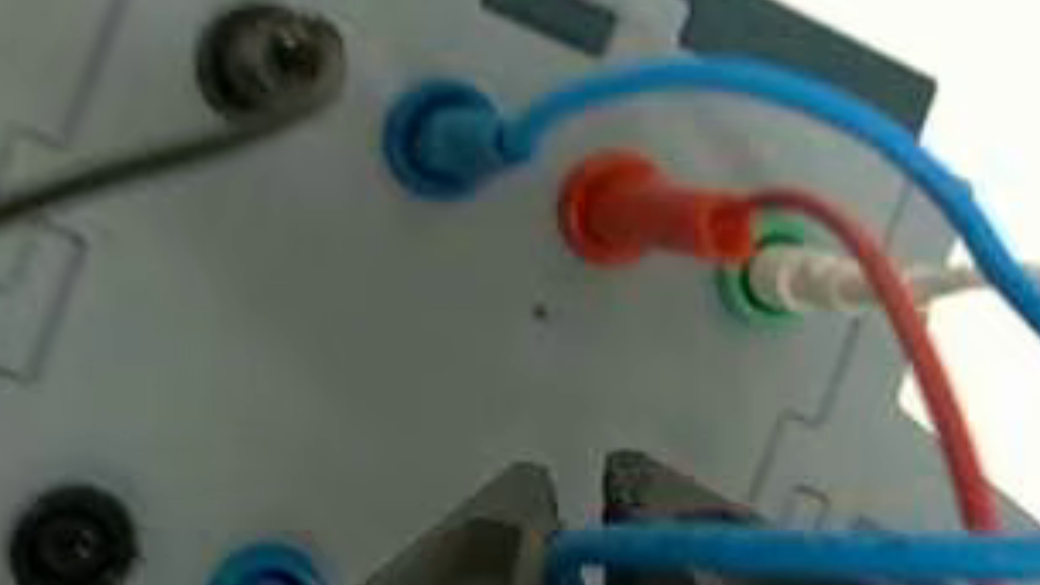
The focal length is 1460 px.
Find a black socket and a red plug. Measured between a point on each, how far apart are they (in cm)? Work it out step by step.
Black socket: pixel (73, 545), depth ≈ 16.1 cm
Red plug: pixel (627, 213), depth ≈ 17.0 cm
Offset across the image ≈ 7.2 cm
Depth offset = 17.0 - 16.1 = 0.9 cm
Straight-line distance = √(offset across the image² + depth offset²) = √(7.2² + 0.9²) = 7.3 cm
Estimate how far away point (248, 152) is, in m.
0.163
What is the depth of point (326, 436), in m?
0.169
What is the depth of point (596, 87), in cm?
17.3
